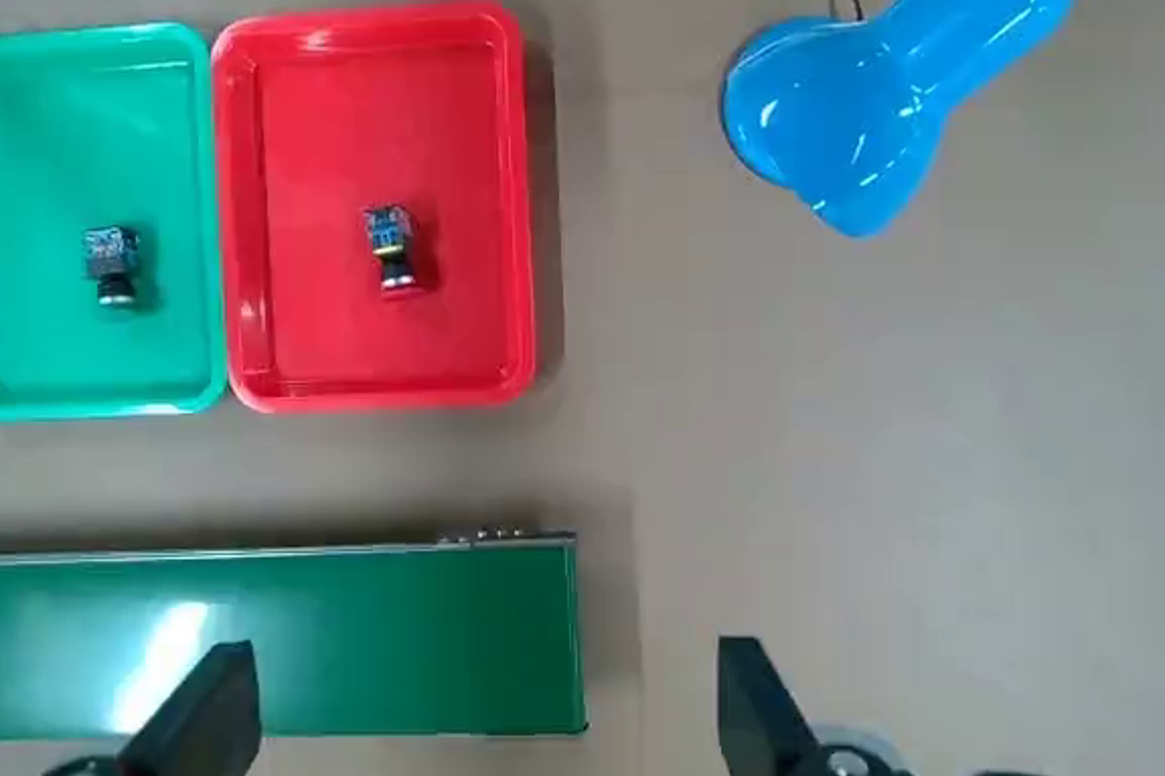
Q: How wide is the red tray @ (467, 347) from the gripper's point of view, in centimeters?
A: About 26.3cm
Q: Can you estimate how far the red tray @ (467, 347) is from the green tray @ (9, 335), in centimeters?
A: About 42.4cm
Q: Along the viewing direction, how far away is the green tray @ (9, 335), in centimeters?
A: About 71.1cm
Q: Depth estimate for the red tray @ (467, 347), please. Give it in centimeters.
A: About 67.7cm
